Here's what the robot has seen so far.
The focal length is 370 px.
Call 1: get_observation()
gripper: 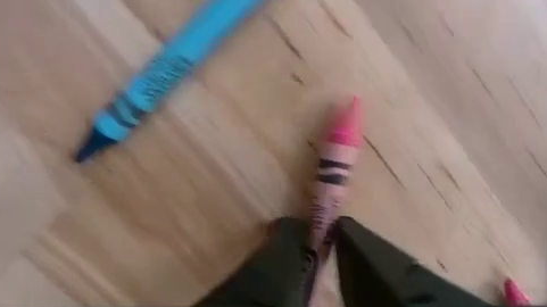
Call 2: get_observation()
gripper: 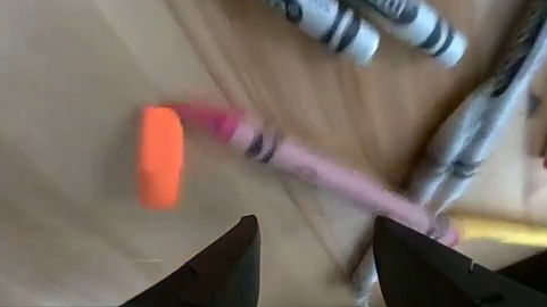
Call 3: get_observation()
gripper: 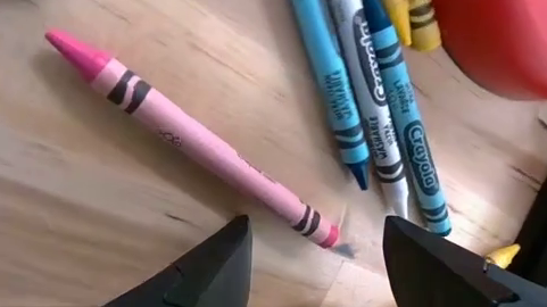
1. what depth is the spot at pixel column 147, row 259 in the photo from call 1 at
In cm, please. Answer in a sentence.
The spot at pixel column 147, row 259 in the photo from call 1 sits about 11.0cm away.
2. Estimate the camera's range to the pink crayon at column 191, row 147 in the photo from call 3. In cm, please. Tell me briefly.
9.5cm from the camera.
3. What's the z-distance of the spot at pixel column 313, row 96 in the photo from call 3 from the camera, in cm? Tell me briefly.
11.2cm, roughly.
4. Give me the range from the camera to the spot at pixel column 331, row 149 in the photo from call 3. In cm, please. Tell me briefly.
Estimated at 11.7cm.
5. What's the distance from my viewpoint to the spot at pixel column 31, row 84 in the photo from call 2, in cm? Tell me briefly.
Roughly 8.3cm from the viewpoint.
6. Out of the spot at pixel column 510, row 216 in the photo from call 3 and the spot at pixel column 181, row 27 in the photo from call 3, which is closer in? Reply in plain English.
Closer: the spot at pixel column 181, row 27 in the photo from call 3
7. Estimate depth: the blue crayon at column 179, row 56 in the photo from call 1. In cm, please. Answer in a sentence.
It's about 9.5cm away.
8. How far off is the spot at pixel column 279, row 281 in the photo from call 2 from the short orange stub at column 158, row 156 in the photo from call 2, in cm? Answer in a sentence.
It's about 7.4cm.
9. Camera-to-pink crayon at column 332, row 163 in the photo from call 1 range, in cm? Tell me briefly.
About 9.8cm.
